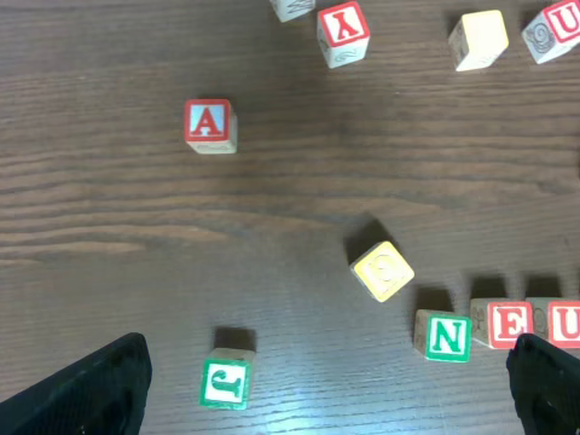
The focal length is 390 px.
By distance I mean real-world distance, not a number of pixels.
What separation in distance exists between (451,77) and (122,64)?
255 millimetres

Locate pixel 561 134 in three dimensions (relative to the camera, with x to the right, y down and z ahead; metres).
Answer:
(0.215, -0.066, 0.290)

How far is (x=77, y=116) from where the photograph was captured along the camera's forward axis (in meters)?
0.308

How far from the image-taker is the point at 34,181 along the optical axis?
0.304 m

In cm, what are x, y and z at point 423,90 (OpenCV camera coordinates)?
(10.5, -10.0, 29.9)

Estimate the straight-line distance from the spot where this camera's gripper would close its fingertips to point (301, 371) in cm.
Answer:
20.0

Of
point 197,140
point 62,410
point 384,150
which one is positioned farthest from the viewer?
point 384,150

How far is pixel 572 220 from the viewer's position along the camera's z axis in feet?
0.926

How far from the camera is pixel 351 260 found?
28.7 cm

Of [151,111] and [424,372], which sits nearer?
[424,372]

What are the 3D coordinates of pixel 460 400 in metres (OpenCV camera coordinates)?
(0.124, 0.133, 0.272)

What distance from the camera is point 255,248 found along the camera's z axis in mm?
291

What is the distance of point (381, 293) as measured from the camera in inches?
10.00

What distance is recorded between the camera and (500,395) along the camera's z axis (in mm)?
271

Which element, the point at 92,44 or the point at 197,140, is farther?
the point at 92,44

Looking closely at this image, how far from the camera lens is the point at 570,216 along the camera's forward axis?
282 mm

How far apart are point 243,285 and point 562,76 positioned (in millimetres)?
301

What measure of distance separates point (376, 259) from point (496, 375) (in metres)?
0.129

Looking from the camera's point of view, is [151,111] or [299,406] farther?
[151,111]

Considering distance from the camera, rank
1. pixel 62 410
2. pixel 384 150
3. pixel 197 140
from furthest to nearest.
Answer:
1. pixel 384 150
2. pixel 197 140
3. pixel 62 410

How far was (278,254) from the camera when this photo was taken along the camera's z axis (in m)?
0.290

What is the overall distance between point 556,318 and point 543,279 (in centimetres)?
4.0

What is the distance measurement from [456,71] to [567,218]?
5.64 inches

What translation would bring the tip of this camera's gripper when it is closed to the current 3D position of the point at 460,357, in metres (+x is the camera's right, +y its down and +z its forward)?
(0.104, 0.058, 0.152)

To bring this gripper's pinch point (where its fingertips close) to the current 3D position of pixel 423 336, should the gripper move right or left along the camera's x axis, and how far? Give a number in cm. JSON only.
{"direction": "right", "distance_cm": 8.2}

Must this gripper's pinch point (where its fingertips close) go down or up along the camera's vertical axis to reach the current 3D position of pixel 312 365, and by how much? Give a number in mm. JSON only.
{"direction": "down", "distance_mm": 72}

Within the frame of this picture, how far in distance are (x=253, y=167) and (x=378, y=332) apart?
0.502 feet
